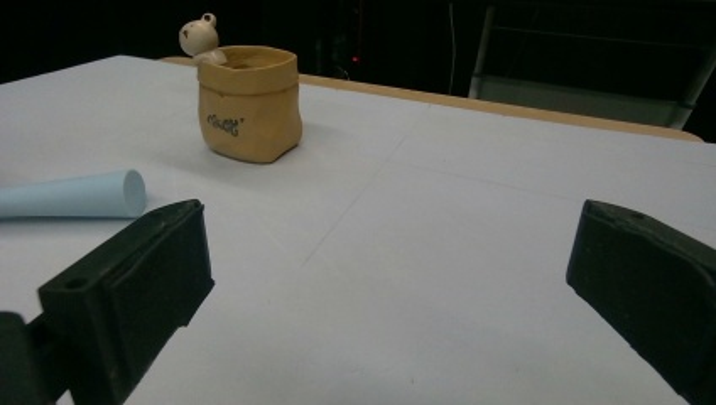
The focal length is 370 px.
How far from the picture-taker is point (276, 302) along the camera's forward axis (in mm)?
183

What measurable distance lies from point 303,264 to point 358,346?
0.060 m

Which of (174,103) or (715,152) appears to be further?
(174,103)

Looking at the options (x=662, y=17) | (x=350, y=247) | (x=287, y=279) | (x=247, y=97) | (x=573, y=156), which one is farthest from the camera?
(x=662, y=17)

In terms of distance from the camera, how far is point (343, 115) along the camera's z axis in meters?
0.389

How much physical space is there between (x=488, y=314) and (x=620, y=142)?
0.272m

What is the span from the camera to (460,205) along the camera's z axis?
256 millimetres

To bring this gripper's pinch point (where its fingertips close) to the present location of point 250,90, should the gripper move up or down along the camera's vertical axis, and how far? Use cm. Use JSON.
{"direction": "up", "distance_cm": 8.7}

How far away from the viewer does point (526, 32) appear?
4.780 ft

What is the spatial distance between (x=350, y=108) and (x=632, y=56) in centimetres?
145.0

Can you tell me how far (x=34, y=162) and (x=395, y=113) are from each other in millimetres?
325

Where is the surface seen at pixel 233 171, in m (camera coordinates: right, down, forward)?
(-0.097, -0.024, 0.288)

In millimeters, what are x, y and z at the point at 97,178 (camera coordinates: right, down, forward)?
(-165, -15, 230)

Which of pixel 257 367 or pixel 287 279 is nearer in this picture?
pixel 257 367

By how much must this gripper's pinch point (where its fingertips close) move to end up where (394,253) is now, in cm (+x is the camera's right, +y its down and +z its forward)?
(1.3, 2.4, 10.2)

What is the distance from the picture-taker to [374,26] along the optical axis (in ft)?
5.757

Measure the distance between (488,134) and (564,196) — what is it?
0.364 ft

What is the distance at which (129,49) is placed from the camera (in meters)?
1.268

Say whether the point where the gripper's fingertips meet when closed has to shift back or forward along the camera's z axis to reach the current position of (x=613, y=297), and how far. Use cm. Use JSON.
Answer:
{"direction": "back", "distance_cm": 3.3}

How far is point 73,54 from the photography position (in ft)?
3.684

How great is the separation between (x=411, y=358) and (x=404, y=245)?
2.92 inches

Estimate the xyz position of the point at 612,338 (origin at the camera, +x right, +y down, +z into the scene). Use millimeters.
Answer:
(119, 64, 170)

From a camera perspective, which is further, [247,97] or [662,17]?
[662,17]

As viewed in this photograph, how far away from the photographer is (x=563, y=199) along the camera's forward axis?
0.264 metres

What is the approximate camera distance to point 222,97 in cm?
27.1

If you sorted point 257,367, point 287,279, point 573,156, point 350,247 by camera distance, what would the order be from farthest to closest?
point 573,156 > point 350,247 > point 287,279 > point 257,367

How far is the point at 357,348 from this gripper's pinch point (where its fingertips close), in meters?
0.078
